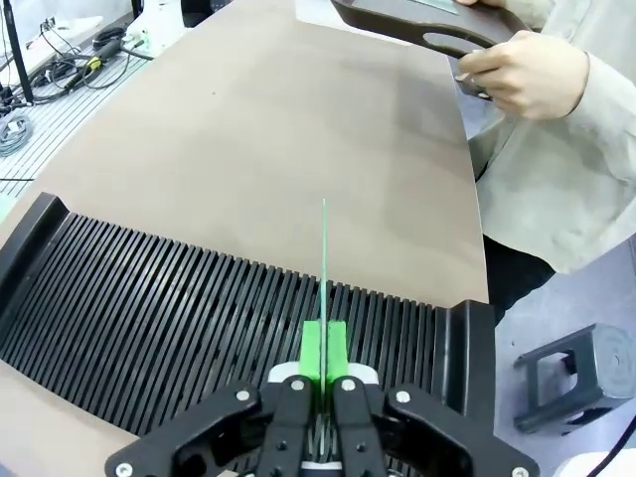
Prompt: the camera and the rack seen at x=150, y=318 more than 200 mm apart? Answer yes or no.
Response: Yes.

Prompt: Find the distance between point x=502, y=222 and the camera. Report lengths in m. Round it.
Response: Roughly 0.52 m.

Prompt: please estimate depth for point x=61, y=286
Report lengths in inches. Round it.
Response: Roughly 11 in.

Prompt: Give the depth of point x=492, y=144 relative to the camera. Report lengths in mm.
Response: Roughly 537 mm.

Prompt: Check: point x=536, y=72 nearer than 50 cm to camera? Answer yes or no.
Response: Yes.

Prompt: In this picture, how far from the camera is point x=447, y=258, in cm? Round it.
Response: Roughly 38 cm.

